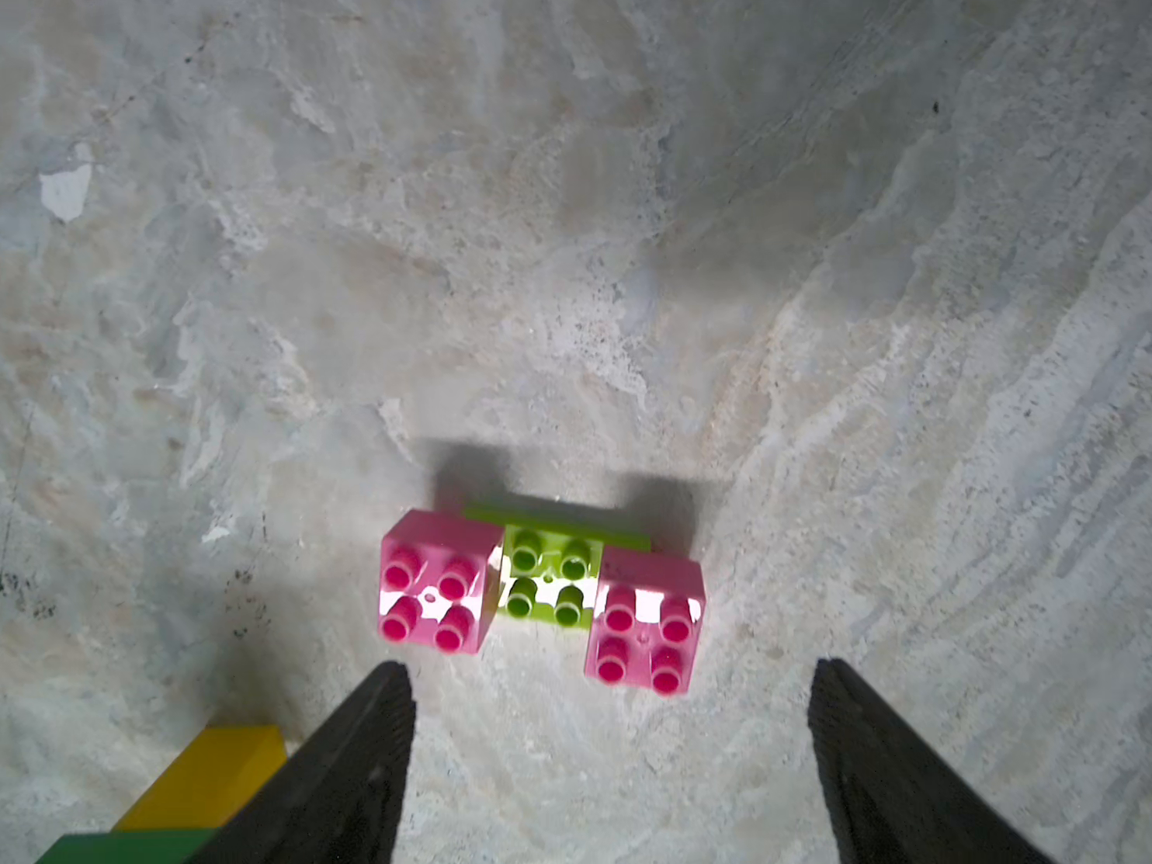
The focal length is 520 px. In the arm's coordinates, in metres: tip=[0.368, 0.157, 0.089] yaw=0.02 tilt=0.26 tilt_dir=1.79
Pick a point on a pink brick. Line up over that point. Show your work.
Pink brick: pixel (437, 564)
Where the gripper would land: (619, 496)
Offset right in the picture ~ -0.052 m
Offset up in the picture ~ -0.009 m
Picture right, in the arm's axes = (cos(yaw), sin(yaw)) = (cos(0.02), sin(0.02)) = (1.000, 0.020)
Picture up, in the arm's axes = (-sin(yaw), cos(yaw)) = (-0.020, 1.000)
Move = offset right * picture right + offset up * picture up = -0.052 * (1.000, 0.020) + (-0.009) * (-0.020, 1.000) = (-0.052, -0.010) m
Target = tip + move = (0.368, 0.157) + (-0.052, -0.010) = (0.316, 0.147) m
Distance to move = sqrt((-0.052)**2 + (-0.010)**2) = 0.053 m
Already lined up (within 0.02 m)? 0.053 >= 0.02, so no
